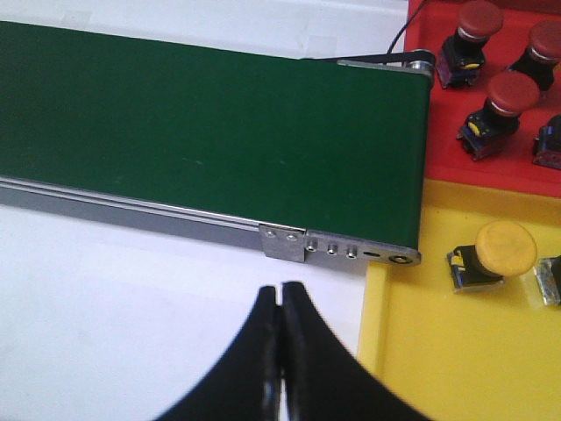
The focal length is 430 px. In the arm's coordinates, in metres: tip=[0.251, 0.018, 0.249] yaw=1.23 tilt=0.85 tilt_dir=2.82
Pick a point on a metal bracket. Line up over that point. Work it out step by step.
Metal bracket: pixel (283, 241)
Where the gripper would land: (297, 392)
Offset right in the image: about -0.007 m
Offset up in the image: about 0.100 m
Image right, in the arm's axes = (cos(yaw), sin(yaw)) = (cos(1.23), sin(1.23)) = (0.334, 0.942)
Image up, in the arm's axes = (-sin(yaw), cos(yaw)) = (-0.942, 0.334)
Move = offset right * image right + offset up * image up = -0.007 * (0.334, 0.942) + 0.100 * (-0.942, 0.334) = (-0.097, 0.027) m
Goal = tip + move = (0.251, 0.018) + (-0.097, 0.027) = (0.154, 0.045) m
Length of the move = sqrt((-0.097)^2 + 0.027^2) = 0.101 m
Lined up before the move (within 0.02 m)? 0.101 >= 0.02, so no
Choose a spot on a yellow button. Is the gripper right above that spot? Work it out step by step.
Yellow button: pixel (505, 247)
Where the gripper would land: (297, 392)
Offset right in the image: about 0.139 m
Offset up in the image: about 0.079 m
Image right, in the arm's axes = (cos(yaw), sin(yaw)) = (cos(1.23), sin(1.23)) = (0.334, 0.942)
Image up, in the arm's axes = (-sin(yaw), cos(yaw)) = (-0.942, 0.334)
Move = offset right * image right + offset up * image up = 0.139 * (0.334, 0.942) + 0.079 * (-0.942, 0.334) = (-0.028, 0.157) m
Goal = tip + move = (0.251, 0.018) + (-0.028, 0.157) = (0.223, 0.175) m
Length of the move = sqrt((-0.028)^2 + 0.157^2) = 0.159 m
Lined up (within 0.02 m)? 0.159 >= 0.02, so no
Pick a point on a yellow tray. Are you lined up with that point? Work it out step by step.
Yellow tray: pixel (476, 355)
Where the gripper would land: (297, 392)
Offset right in the image: about 0.135 m
Offset up in the image: about 0.023 m
Image right, in the arm's axes = (cos(yaw), sin(yaw)) = (cos(1.23), sin(1.23)) = (0.334, 0.942)
Image up, in the arm's axes = (-sin(yaw), cos(yaw)) = (-0.942, 0.334)
Move = offset right * image right + offset up * image up = 0.135 * (0.334, 0.942) + 0.023 * (-0.942, 0.334) = (0.023, 0.135) m
Goal = tip + move = (0.251, 0.018) + (0.023, 0.135) = (0.274, 0.153) m
Length of the move = sqrt(0.023^2 + 0.135^2) = 0.137 m
Lined up (within 0.02 m)? 0.137 >= 0.02, so no
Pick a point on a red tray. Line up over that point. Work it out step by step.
Red tray: pixel (509, 170)
Where the gripper would land: (297, 392)
Offset right in the image: about 0.194 m
Offset up in the image: about 0.177 m
Image right, in the arm's axes = (cos(yaw), sin(yaw)) = (cos(1.23), sin(1.23)) = (0.334, 0.942)
Image up, in the arm's axes = (-sin(yaw), cos(yaw)) = (-0.942, 0.334)
Move = offset right * image right + offset up * image up = 0.194 * (0.334, 0.942) + 0.177 * (-0.942, 0.334) = (-0.102, 0.242) m
Goal = tip + move = (0.251, 0.018) + (-0.102, 0.242) = (0.149, 0.260) m
Length of the move = sqrt((-0.102)^2 + 0.242^2) = 0.263 m
Lined up before the move (within 0.02 m)? 0.263 >= 0.02, so no
